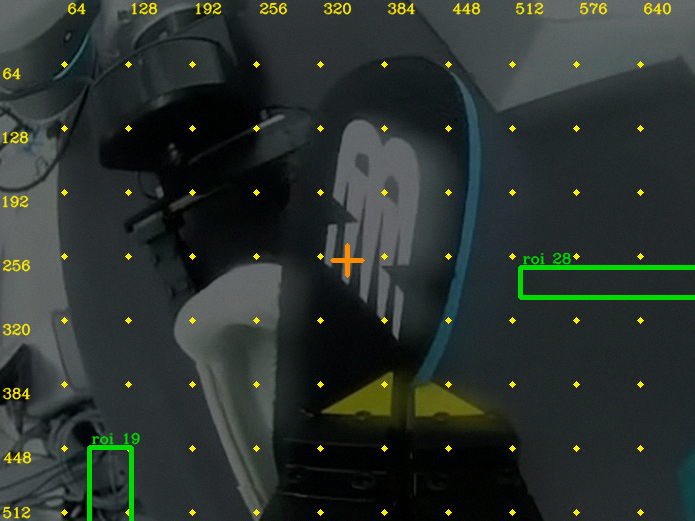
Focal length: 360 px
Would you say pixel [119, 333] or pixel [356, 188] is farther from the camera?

Pixel [119, 333].

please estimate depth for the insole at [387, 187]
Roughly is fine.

Somewhere near 11 centimetres.

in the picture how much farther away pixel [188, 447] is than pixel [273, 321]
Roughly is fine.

Something like 9 centimetres.

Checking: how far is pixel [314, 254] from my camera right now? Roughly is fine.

Its depth is about 12 centimetres.

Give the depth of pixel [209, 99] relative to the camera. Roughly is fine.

About 12 centimetres from the camera.

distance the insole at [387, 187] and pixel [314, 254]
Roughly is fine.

roughly 3 centimetres

